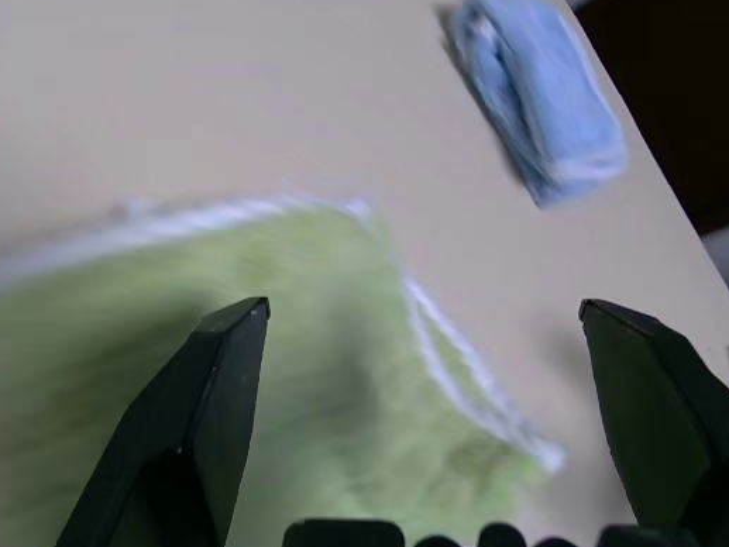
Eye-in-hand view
Query: Checking: how far is the spot at (591, 315) from my camera right now? Round it.
Result: around 12 centimeters
Query: Tell me the distance between the camera and the spot at (615, 485). Round it.
Result: around 34 centimeters
Query: The spot at (592, 93) — depth? Round it.
Result: around 43 centimeters
Query: Depth reading at the spot at (150, 522)? Round it.
Result: around 7 centimeters
Query: What distance is the spot at (20, 160) from the camera at? Round it.
Result: around 19 centimeters
Query: Distance of the spot at (518, 90) from camera < 30 centimeters? Answer yes or no.
Result: no
Query: Could you estimate how far the spot at (93, 378) is from the camera? Round it.
Result: around 16 centimeters
Query: How far is the spot at (518, 90) to the spot at (93, 378)? Round it.
Result: around 33 centimeters
